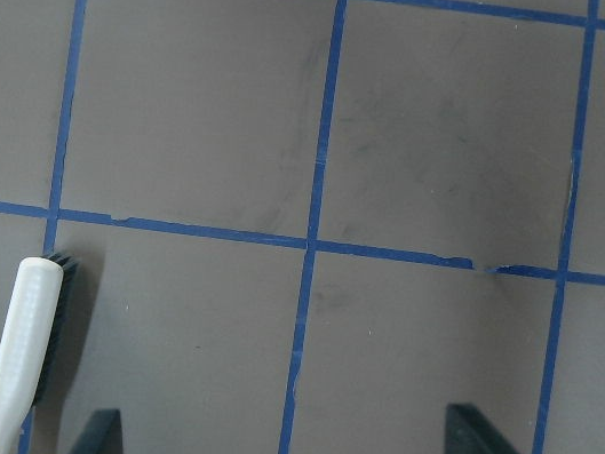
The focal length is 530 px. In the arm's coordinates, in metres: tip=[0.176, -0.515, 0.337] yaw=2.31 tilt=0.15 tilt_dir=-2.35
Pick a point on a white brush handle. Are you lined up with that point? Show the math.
White brush handle: pixel (26, 332)
Spot straight below the gripper: (259, 309)
Error right in the picture ≈ -0.196 m
Error up in the picture ≈ -0.011 m
Picture right, in the arm's axes = (cos(yaw), sin(yaw)) = (cos(2.31), sin(2.31)) = (-0.674, 0.739)
Picture up, in the arm's axes = (-sin(yaw), cos(yaw)) = (-0.739, -0.674)
Move = error right · picture right + error up · picture up = -0.196 · (-0.674, 0.739) + (-0.011) · (-0.739, -0.674) = (0.140, -0.137) m
New position = tip + move = (0.176, -0.515) + (0.140, -0.137) = (0.316, -0.652) m
Distance to move = √(0.140² + (-0.137)²) = 0.196 m
Lined up (within 0.02 m)? 0.196 ≥ 0.02, so no
